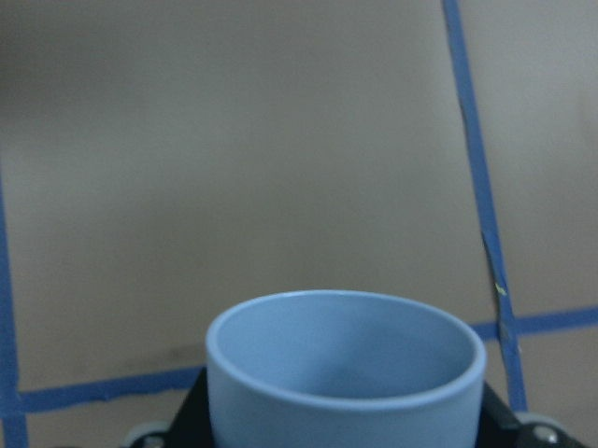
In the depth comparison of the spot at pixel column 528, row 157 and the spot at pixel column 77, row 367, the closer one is the spot at pixel column 77, row 367.
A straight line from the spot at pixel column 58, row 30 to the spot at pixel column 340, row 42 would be 13.6 centimeters long.
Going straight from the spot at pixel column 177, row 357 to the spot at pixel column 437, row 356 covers 12.0 centimeters.
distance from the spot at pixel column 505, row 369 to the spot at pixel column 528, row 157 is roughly 11.5 centimeters
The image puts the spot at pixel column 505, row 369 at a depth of 22.6 centimeters.
